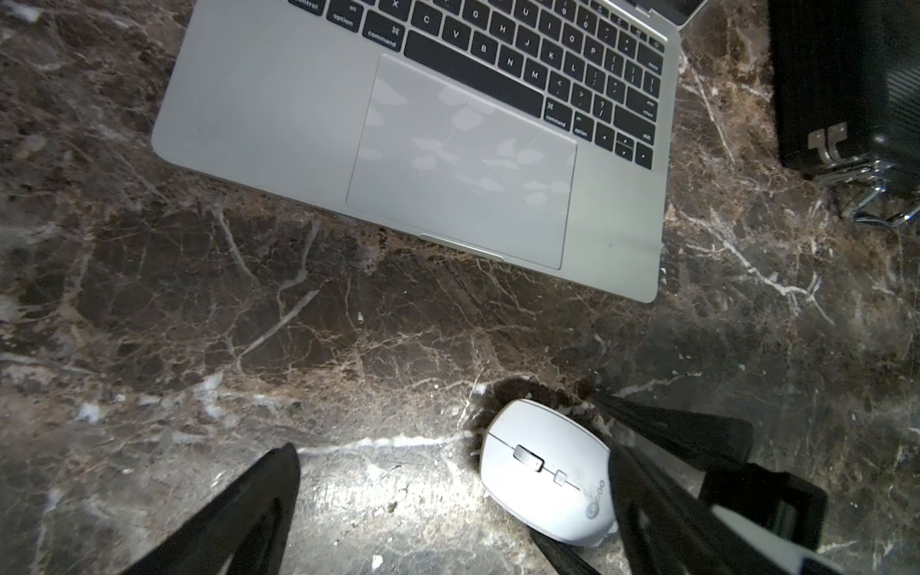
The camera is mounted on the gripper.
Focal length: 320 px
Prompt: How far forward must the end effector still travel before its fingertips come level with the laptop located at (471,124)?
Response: Something like 15.1cm.

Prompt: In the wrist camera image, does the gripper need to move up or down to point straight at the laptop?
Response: I'd say up.

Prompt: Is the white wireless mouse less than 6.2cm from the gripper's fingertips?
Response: no

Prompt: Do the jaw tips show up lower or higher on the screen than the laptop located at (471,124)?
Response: The jaw tips are lower in the picture.

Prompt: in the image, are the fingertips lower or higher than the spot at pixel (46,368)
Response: In the image, the fingertips appear lower than the spot at pixel (46,368).

